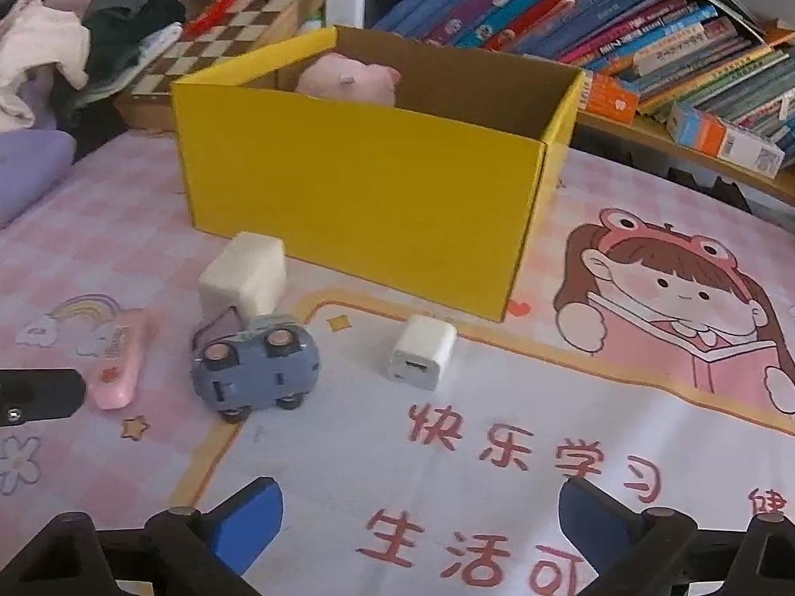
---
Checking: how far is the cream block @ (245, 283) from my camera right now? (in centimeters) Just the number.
25.2
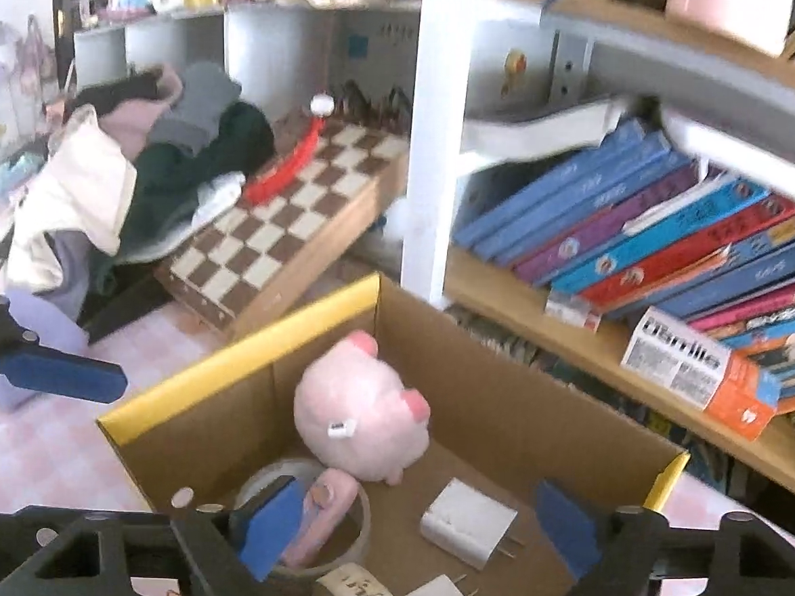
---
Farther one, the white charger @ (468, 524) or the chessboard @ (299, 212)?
chessboard
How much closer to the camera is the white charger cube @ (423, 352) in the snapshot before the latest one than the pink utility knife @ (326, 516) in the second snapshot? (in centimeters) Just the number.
3.8
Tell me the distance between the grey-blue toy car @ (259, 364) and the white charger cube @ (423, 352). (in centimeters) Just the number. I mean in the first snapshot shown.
8.0
